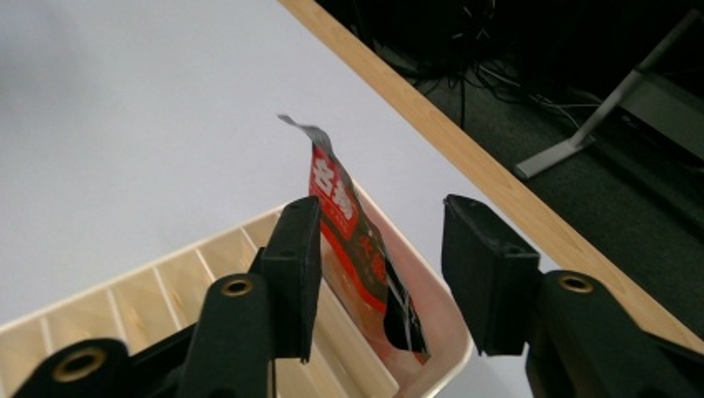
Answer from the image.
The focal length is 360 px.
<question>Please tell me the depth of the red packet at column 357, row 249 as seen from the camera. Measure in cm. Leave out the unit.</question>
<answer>16.8</answer>
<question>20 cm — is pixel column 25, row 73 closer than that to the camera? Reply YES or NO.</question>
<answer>NO.</answer>
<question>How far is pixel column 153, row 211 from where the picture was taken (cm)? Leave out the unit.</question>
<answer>28.4</answer>
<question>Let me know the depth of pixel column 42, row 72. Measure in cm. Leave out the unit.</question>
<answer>35.2</answer>
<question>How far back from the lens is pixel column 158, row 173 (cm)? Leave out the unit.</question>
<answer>30.7</answer>
